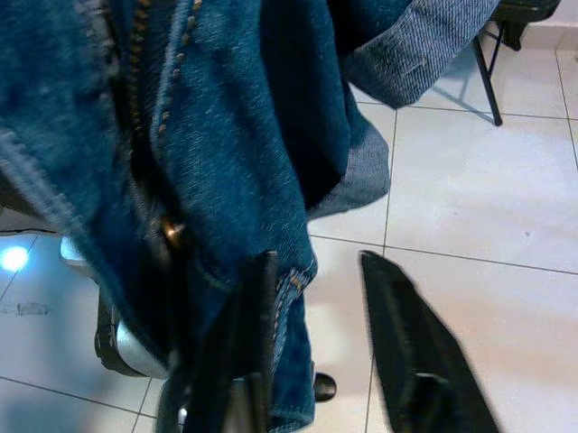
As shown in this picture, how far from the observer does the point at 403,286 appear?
9.1 cm

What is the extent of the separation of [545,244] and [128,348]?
97.6 centimetres

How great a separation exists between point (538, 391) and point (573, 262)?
12.69 inches

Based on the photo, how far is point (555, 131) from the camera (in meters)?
1.008

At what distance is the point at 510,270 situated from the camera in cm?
89.4

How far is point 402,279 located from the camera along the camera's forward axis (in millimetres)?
94

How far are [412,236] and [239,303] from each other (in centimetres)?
92.6

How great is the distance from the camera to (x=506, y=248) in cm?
91.4

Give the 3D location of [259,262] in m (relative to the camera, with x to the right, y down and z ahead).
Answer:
(-0.007, 0.014, 0.101)

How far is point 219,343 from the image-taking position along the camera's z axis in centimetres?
7.7

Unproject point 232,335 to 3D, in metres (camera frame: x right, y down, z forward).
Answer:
(-0.011, 0.026, 0.078)

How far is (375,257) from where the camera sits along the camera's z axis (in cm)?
10.8

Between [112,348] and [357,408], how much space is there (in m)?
0.633

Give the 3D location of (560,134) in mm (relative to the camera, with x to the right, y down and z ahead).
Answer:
(752, -210, 1002)

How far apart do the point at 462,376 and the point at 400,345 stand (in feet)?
0.040

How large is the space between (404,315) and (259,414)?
0.037 metres

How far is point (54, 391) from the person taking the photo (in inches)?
35.89

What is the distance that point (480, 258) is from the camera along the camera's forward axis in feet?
2.988
